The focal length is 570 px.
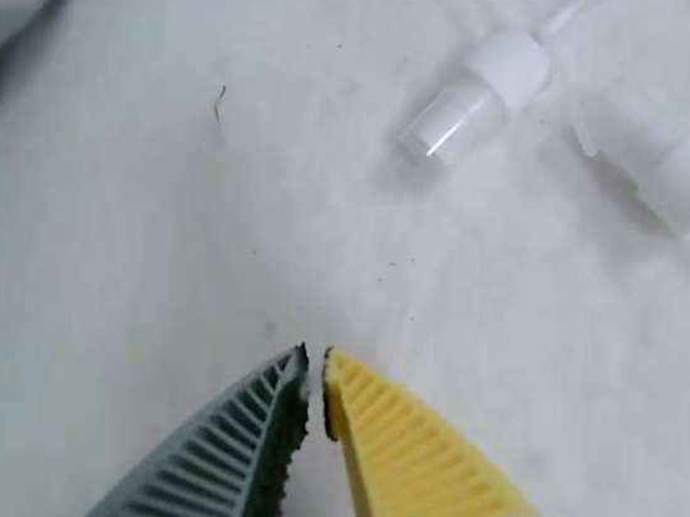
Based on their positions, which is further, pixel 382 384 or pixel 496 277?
pixel 496 277

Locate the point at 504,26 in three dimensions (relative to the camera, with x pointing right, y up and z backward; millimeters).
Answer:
(52, 75, -186)

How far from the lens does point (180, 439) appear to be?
99 mm

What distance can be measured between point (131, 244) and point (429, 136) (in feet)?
0.351

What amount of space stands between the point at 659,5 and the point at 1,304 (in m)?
0.238

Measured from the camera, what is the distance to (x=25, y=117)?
0.225 meters

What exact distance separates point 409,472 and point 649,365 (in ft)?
0.280

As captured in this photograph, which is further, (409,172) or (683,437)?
(409,172)

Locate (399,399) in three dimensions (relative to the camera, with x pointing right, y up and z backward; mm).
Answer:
(11, -29, -114)

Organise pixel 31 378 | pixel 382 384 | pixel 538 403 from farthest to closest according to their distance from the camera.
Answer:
pixel 31 378
pixel 538 403
pixel 382 384

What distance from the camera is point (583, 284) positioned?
0.155m

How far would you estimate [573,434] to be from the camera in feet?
0.475

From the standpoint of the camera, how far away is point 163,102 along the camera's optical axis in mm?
210

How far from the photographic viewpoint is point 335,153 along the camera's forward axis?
7.34 inches

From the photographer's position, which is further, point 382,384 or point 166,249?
point 166,249

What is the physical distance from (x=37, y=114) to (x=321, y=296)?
0.142m

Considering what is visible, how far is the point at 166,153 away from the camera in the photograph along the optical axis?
20.3cm

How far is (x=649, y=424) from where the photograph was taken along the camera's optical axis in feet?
0.464

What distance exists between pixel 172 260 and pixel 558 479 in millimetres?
133

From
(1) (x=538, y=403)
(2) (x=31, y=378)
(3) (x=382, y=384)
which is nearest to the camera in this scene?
(3) (x=382, y=384)

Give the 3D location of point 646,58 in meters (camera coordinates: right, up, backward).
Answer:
(0.090, 0.060, -0.171)

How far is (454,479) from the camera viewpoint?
9.1 cm
